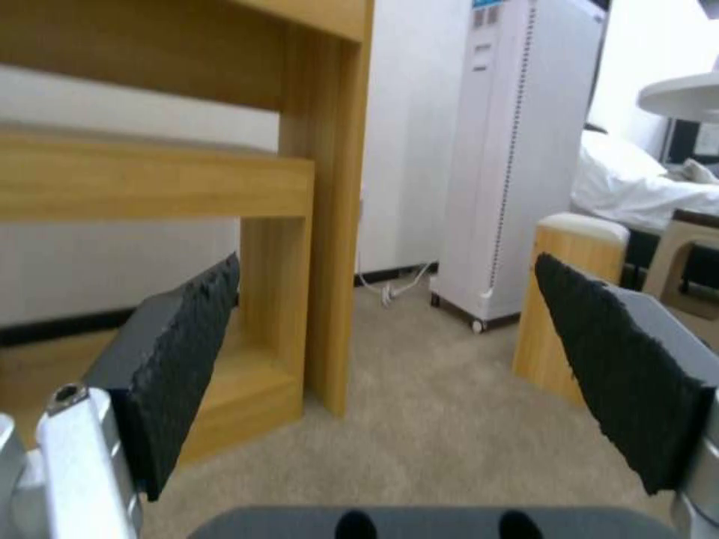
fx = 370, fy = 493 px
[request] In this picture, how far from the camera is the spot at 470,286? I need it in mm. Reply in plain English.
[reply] About 1499 millimeters.
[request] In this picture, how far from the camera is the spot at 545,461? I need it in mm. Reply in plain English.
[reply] About 895 millimeters.
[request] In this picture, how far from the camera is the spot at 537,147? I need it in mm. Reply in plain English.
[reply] About 1360 millimeters.
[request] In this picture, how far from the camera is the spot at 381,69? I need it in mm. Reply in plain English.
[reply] About 1660 millimeters.
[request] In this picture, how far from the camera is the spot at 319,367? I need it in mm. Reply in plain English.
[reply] About 969 millimeters.
